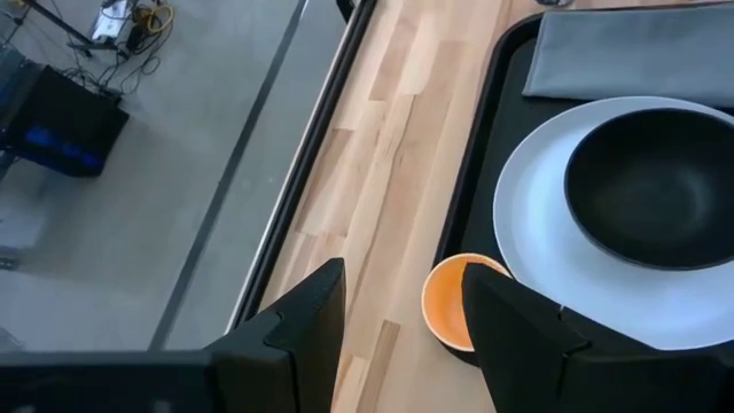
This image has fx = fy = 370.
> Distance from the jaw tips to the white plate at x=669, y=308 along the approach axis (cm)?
~19.8 cm
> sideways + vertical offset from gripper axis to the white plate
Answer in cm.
27.1 cm right, 15.0 cm down
